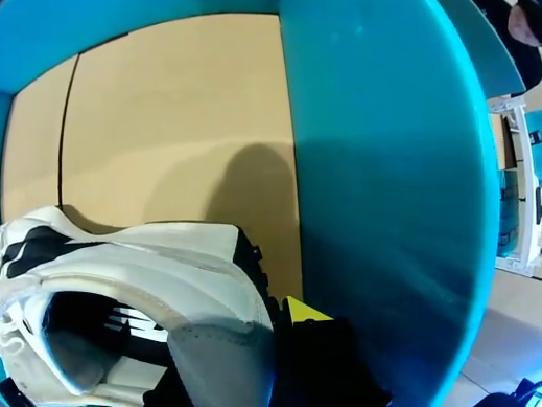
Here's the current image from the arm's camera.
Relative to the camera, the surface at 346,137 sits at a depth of 89 mm.
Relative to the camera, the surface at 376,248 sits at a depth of 74 mm.
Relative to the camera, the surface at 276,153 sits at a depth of 158 mm.
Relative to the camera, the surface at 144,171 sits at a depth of 142 mm.
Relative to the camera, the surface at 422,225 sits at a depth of 52 mm.
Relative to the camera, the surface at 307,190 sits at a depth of 142 mm.
